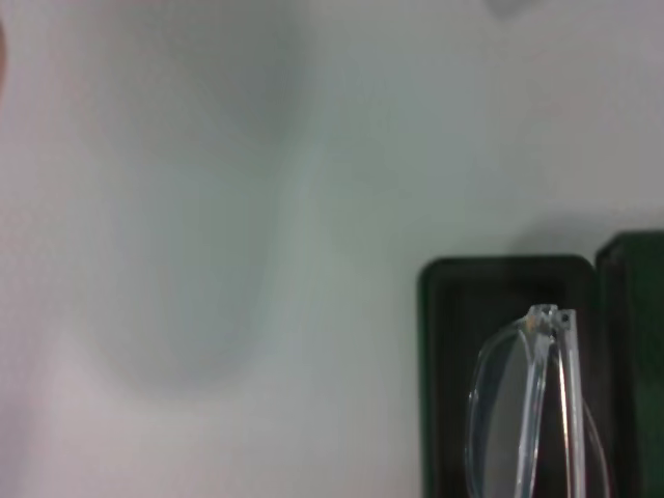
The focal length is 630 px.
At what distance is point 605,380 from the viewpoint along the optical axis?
234 mm

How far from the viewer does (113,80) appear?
0.854 ft

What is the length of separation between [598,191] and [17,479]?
0.255m

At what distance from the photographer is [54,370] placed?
243 millimetres

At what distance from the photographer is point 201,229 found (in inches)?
10.01

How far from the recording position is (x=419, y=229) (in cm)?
25.9

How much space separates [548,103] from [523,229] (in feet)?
0.184

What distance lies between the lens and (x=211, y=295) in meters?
0.251

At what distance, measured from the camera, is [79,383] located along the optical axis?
243mm

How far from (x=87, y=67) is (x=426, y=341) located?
17.7 cm

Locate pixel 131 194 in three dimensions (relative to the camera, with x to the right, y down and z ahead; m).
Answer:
(-0.084, -0.023, 0.254)

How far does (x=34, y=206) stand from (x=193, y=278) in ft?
0.225

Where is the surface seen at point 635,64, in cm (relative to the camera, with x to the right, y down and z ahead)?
(12.7, -8.0, 27.1)

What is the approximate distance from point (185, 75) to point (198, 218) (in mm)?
61

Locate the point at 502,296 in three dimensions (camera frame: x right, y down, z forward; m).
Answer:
(0.064, 0.017, 0.246)

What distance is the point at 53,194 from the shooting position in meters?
0.252

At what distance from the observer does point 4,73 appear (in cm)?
25.8

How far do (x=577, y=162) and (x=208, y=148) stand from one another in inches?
6.07
